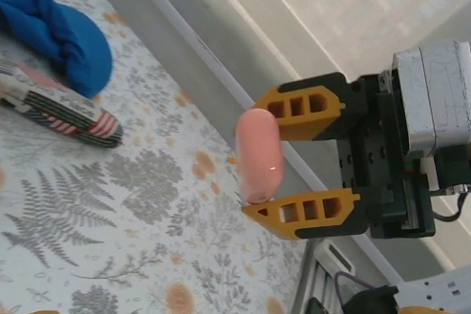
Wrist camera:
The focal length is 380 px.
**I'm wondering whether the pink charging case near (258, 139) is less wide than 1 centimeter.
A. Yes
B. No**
B

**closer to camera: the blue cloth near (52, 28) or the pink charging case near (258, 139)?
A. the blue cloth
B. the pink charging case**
B

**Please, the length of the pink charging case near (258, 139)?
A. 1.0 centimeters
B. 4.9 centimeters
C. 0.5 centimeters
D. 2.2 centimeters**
B

